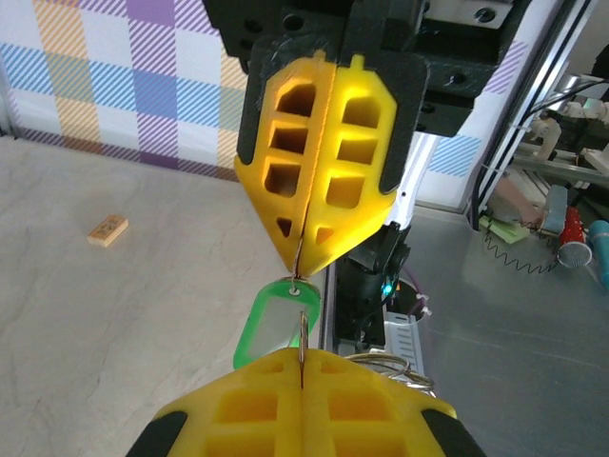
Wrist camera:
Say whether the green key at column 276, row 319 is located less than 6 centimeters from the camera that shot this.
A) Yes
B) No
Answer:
B) No
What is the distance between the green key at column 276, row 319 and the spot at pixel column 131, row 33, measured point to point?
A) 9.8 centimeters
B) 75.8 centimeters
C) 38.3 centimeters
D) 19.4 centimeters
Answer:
B) 75.8 centimeters
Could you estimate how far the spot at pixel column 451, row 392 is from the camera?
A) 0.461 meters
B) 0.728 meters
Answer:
A) 0.461 meters
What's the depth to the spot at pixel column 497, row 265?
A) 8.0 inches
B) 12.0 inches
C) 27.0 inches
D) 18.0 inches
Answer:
C) 27.0 inches
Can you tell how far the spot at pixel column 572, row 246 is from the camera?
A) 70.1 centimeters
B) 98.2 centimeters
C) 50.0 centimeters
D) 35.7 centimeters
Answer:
A) 70.1 centimeters
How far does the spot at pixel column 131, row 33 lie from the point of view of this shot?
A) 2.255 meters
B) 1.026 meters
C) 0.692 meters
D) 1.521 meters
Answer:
C) 0.692 meters
